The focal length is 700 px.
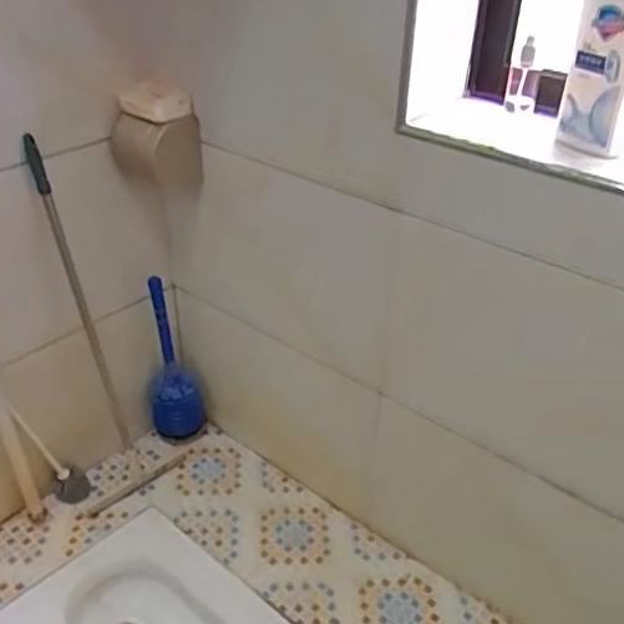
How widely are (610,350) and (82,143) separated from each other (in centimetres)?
109.5

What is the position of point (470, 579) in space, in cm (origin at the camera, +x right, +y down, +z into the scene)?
(41.1, 69.4, 176.3)

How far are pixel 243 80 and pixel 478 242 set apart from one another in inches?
21.33

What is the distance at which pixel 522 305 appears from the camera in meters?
1.146

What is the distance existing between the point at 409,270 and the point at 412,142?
0.757ft

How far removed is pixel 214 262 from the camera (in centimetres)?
155.0

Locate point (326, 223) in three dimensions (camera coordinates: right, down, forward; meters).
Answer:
(0.028, -0.165, 1.335)

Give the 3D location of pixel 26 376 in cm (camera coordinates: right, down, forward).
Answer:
(-66.7, 15.2, 161.0)

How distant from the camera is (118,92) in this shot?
4.624 ft

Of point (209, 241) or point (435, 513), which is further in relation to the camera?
point (435, 513)

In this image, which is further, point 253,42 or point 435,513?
point 435,513

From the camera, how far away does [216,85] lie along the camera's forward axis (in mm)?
1345

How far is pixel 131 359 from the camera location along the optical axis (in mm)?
1601

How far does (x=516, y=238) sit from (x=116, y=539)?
3.686 feet

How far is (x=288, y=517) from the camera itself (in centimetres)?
160.9

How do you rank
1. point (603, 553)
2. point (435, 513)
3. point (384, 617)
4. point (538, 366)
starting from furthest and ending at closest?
point (435, 513) → point (603, 553) → point (384, 617) → point (538, 366)

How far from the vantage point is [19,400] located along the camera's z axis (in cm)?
161.2

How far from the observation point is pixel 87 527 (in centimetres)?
159.2

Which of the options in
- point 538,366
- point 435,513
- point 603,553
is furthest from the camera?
point 435,513

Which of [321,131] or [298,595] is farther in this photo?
[298,595]

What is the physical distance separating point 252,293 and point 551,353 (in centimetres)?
65.0

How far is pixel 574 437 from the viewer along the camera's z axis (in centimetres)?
125.5

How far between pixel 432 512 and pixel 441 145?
3.389 ft
